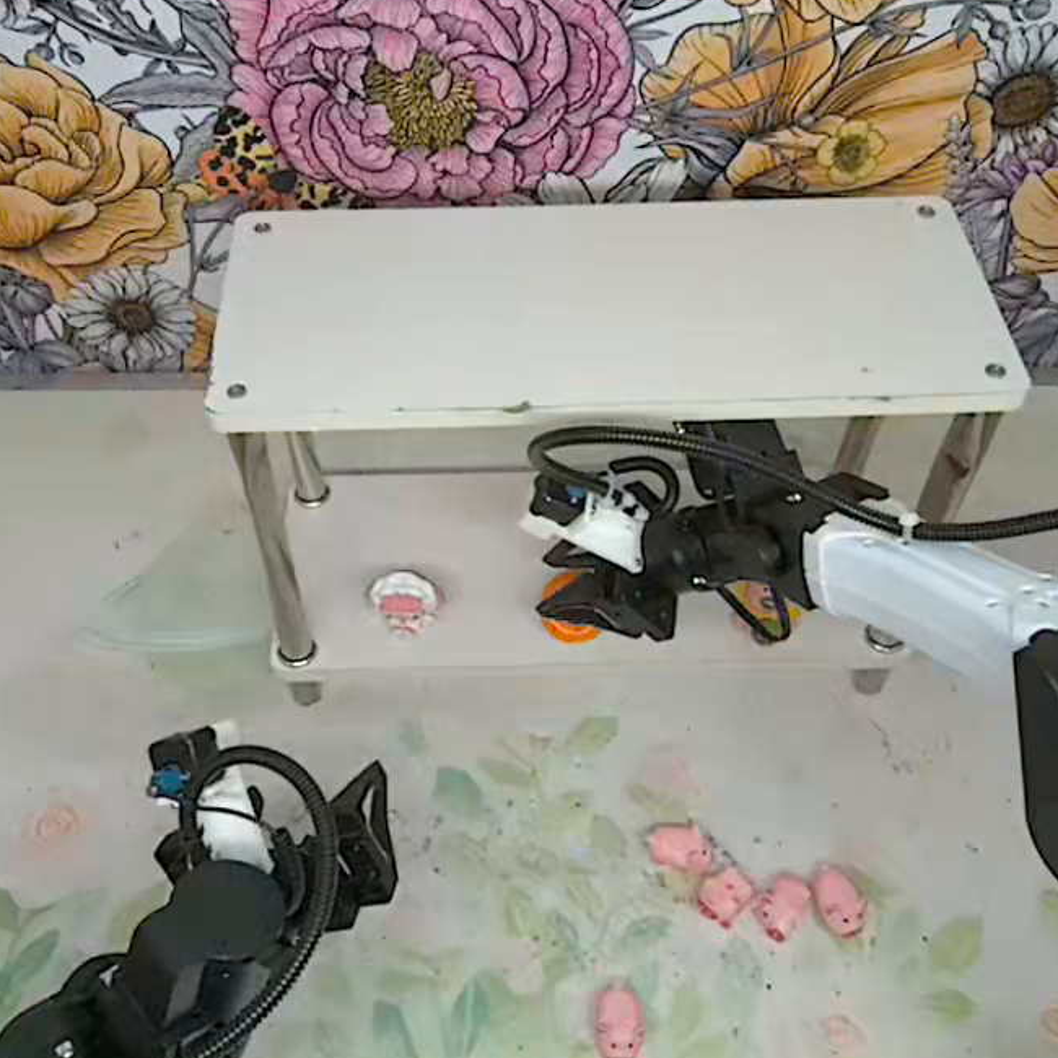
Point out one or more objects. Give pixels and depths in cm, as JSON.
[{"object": "white hooded pink doll toy", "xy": [404, 601], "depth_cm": 92.2}, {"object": "pink pig toy left pair", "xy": [721, 896], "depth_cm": 87.4}, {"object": "pink pig toy", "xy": [832, 892], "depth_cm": 88.3}, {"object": "pink pig toy", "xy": [782, 905], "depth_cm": 87.0}, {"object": "pink pig toy", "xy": [682, 847], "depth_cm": 90.0}, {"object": "pink pig toy front", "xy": [619, 1021], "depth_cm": 82.6}]
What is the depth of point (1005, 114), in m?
1.057
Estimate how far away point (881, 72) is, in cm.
101.8
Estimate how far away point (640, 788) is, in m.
0.954
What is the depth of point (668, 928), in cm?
88.2
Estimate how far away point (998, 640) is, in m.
0.595
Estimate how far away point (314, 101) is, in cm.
103.0
